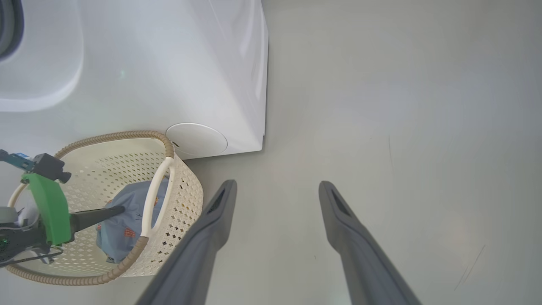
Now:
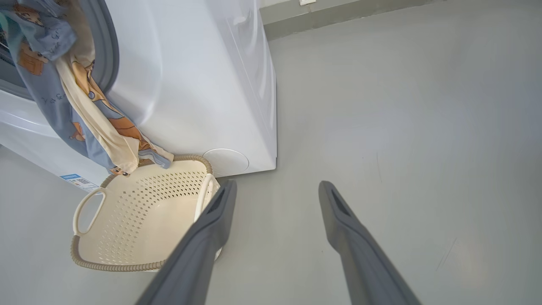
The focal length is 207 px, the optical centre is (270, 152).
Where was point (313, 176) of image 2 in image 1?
[308, 162]
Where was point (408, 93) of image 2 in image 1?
[433, 58]
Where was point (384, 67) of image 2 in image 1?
[403, 25]
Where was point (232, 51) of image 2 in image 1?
out of view
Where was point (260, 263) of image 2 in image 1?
[238, 269]
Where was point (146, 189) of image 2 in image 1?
[104, 172]
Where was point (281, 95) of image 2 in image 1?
[274, 58]
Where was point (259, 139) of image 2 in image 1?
[238, 112]
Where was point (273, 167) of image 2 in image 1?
[259, 147]
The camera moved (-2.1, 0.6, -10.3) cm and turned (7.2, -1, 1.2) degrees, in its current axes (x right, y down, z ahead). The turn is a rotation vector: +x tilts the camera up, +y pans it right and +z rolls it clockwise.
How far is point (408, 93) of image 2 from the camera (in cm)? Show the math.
Match in image 1: (433, 58)
Lens distortion: too large to triangulate
Estimated depth ≈ 53.2 cm
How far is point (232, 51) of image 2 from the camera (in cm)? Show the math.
Match in image 1: out of view, so can't triangulate
Estimated depth ≈ 29.3 cm
